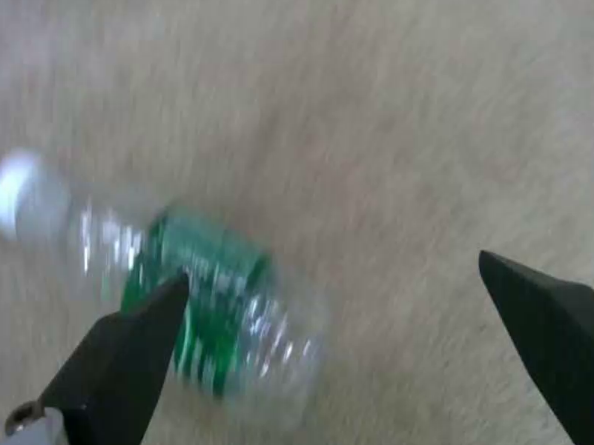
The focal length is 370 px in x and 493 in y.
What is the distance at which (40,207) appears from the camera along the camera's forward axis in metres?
0.183

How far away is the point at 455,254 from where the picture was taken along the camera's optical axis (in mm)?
236

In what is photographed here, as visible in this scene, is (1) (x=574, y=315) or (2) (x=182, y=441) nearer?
(1) (x=574, y=315)

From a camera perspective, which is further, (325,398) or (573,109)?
(573,109)

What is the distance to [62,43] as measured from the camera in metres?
0.244

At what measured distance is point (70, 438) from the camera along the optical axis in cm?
7.3

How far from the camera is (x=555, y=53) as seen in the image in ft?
0.907

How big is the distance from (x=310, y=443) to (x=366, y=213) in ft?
0.362

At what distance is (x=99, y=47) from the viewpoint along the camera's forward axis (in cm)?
24.5

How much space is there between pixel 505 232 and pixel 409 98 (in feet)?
0.312

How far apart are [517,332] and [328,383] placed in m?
0.126

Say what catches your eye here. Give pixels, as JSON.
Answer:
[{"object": "small clear bottle", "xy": [213, 302]}]

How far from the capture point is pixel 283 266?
0.225m

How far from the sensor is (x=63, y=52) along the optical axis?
24.2cm

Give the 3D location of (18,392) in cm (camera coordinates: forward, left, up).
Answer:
(19.8, 15.0, -6.9)

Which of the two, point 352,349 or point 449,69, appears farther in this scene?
point 449,69

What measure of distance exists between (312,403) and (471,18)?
243 mm

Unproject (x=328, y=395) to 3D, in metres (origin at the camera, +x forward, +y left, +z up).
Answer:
(0.211, -0.018, -0.076)
